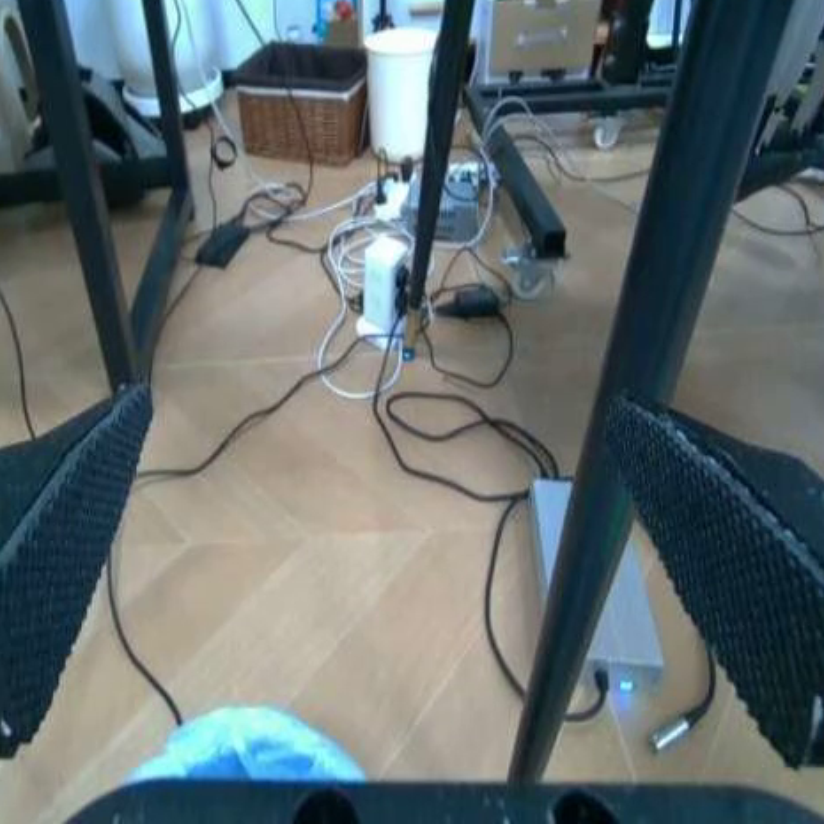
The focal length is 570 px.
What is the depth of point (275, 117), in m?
1.916
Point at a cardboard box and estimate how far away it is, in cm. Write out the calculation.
Position in the image: (539, 25)
Endpoints: (482, 31), (594, 31)
Span in pixels = 594 - 482 = 112 px
Real span ~ 38.8 cm
Depth = focal length * real span / span in pixels = 570 * 38.8 / 112 = 197.5 cm
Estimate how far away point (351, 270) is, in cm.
148.1
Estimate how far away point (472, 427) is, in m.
1.091
